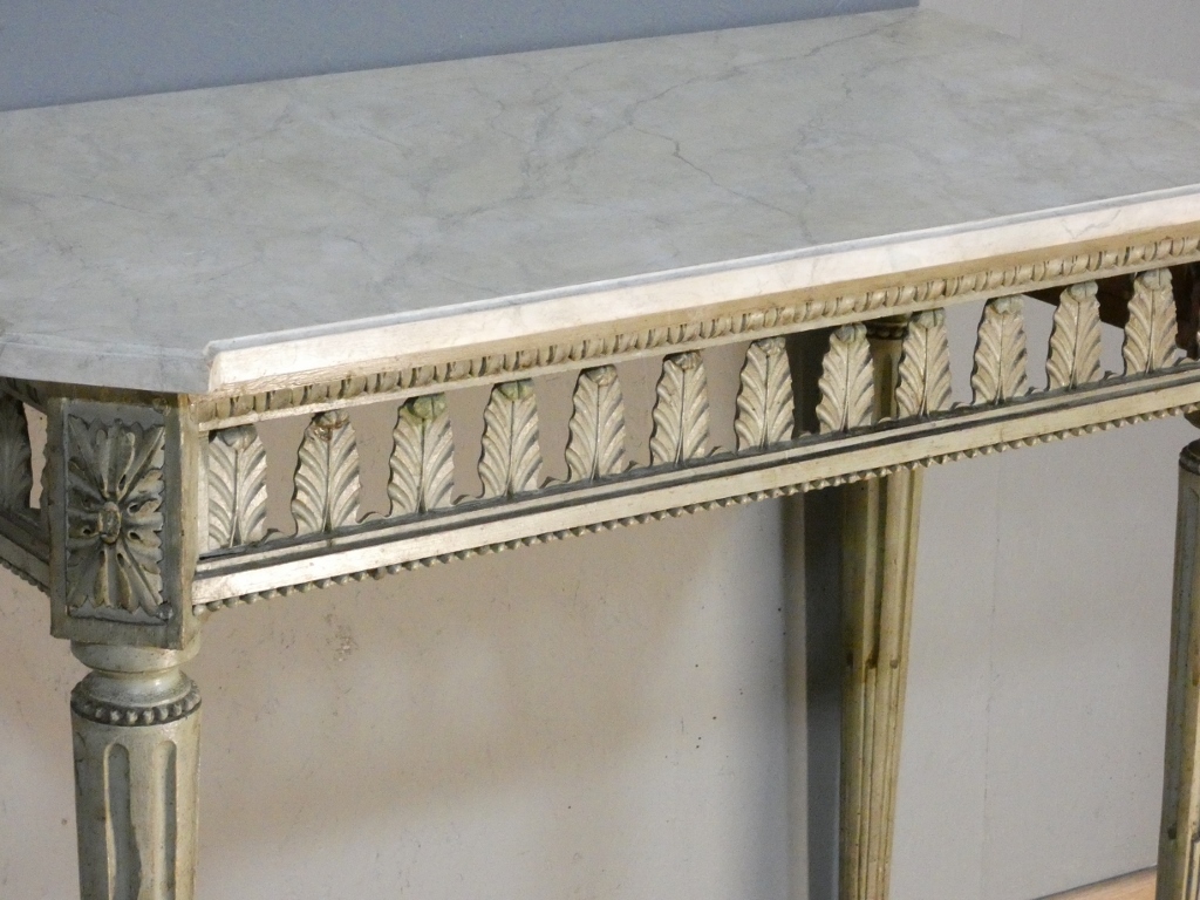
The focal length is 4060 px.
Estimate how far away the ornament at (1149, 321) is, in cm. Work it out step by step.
Edges: (1149, 270), (1149, 370)
True span ≈ 7.1 cm
Span in pixels = 370 - 270 = 100 px
Distance from the camera = focal length · true span / span in pixels = 4060 · 7.1 / 100 = 288.3 cm
